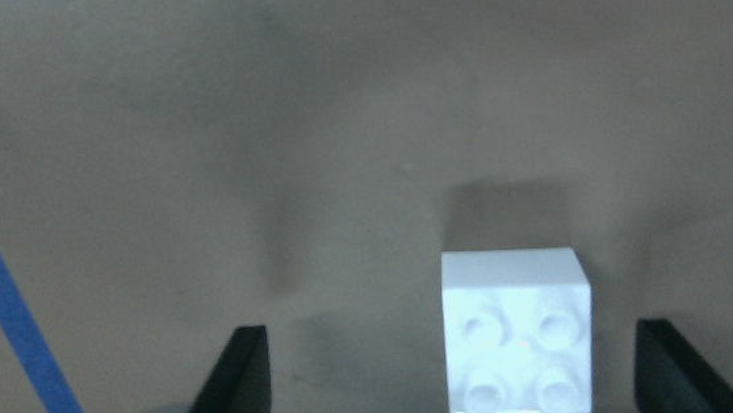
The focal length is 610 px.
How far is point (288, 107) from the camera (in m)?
0.144
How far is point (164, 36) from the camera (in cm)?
14.3
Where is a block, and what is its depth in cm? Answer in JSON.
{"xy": [516, 332], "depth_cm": 13.2}
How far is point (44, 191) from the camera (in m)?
0.153
